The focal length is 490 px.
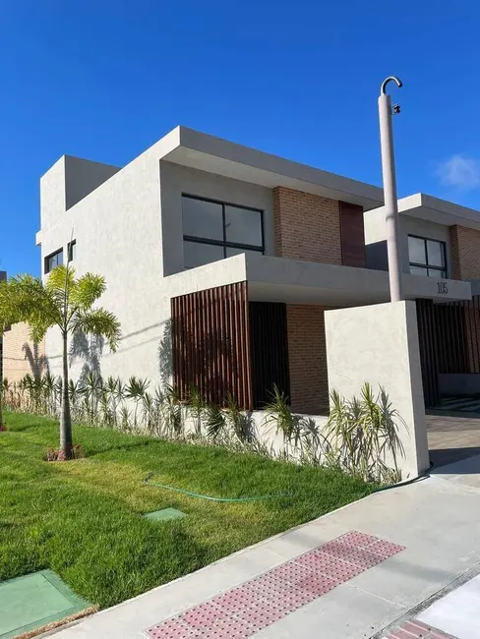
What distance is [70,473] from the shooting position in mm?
7816

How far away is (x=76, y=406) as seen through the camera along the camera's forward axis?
13.9 meters

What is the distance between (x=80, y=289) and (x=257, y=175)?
203 inches

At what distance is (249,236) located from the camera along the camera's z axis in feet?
41.5

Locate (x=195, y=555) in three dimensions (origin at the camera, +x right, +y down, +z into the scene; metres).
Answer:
(-0.39, 2.08, 4.34)

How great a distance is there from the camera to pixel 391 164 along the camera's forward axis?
7.70 m

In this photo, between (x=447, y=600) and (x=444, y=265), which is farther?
(x=444, y=265)

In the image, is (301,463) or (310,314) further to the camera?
(310,314)

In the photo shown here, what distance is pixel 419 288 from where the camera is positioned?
40.7 ft

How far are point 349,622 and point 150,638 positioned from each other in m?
1.30

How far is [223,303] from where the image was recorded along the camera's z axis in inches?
364

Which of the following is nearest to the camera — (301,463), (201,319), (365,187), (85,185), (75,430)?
(301,463)

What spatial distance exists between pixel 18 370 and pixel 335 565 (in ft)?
57.8

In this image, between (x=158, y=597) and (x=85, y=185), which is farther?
(x=85, y=185)

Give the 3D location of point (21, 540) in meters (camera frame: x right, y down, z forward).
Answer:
(-2.14, 2.16, 4.82)

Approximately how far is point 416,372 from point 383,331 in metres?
0.70

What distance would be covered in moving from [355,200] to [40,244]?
11.9 m

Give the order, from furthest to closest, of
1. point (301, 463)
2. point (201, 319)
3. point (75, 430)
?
point (75, 430), point (201, 319), point (301, 463)

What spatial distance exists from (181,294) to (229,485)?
191 inches

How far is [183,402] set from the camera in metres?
10.2

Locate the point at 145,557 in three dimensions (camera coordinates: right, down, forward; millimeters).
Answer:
(-822, 2066, 4277)

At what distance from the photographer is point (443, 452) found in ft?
25.5

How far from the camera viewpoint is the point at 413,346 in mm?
6516
